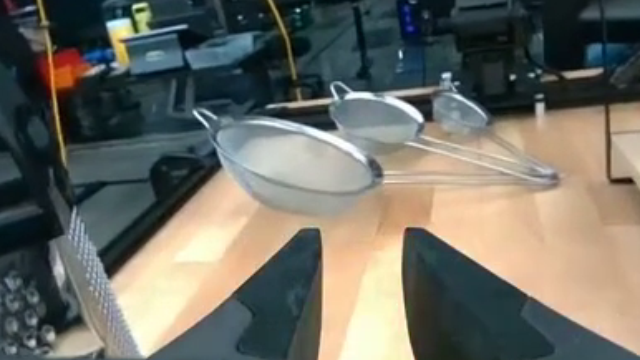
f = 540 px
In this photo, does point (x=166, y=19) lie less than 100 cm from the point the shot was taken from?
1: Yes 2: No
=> 2
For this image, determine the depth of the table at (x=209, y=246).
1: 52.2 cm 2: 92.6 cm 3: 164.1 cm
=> 1
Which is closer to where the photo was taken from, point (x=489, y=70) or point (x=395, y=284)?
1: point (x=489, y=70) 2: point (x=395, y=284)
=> 2
